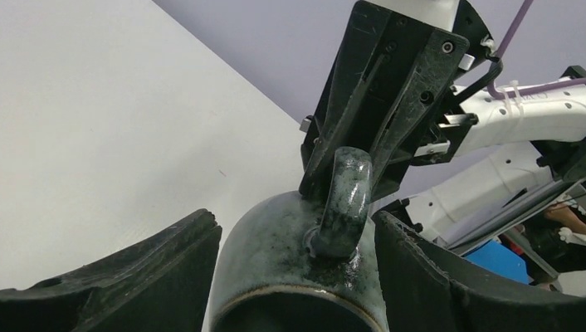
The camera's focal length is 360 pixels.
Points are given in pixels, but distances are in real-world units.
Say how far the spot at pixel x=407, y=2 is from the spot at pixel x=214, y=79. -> From the spot at pixel x=407, y=2 to the spot at pixel x=214, y=79 it is 23.2 in.
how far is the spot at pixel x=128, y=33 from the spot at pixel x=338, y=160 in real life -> In the real scene, the spot at pixel x=338, y=160 and the spot at pixel x=128, y=33 are separated by 26.3 in, point to point.
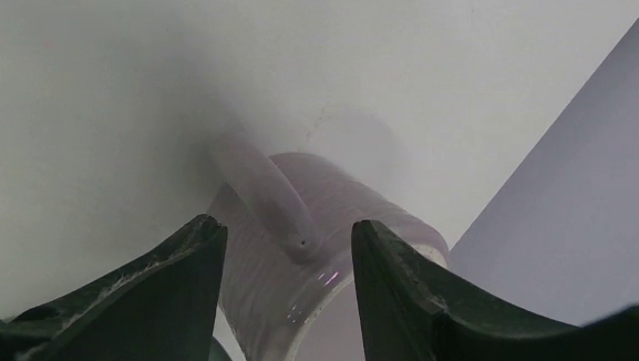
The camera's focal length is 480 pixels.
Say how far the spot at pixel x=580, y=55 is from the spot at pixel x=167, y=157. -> From the spot at pixel x=580, y=55 to the spot at pixel x=167, y=157 it is 13.5 in.
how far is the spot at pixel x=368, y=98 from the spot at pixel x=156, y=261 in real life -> In the real scene, the spot at pixel x=156, y=261 and the spot at pixel x=368, y=98 are separated by 7.8 in, point to point.
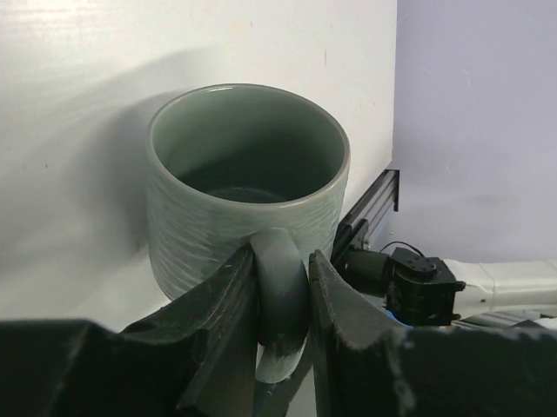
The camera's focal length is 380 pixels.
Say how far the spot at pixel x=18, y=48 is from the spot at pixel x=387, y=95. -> From the spot at pixel x=18, y=48 to the spot at pixel x=387, y=95 it is 22.3 in.
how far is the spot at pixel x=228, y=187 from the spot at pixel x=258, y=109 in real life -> In the real scene, the spot at pixel x=258, y=109 and the spot at pixel x=228, y=187 are separated by 1.9 in, point to point.
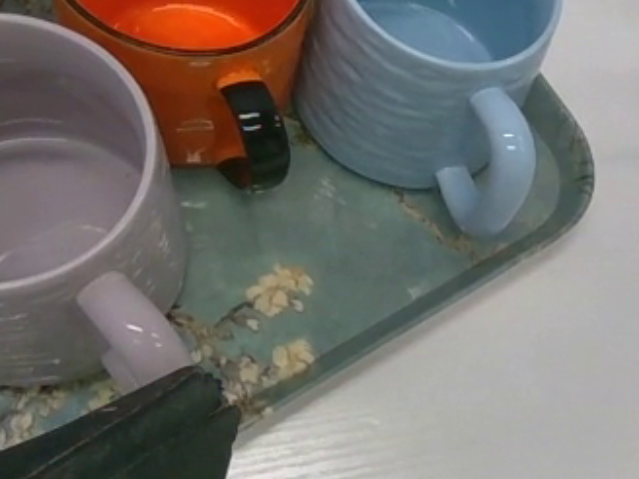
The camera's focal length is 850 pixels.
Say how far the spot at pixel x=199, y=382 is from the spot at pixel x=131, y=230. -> From the spot at pixel x=199, y=382 to the spot at pixel x=131, y=230 it is 5.1 in.
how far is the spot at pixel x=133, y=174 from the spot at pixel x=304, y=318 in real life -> In the real scene, the spot at pixel x=304, y=318 and the spot at pixel x=133, y=174 are separated by 3.4 in, point to point.
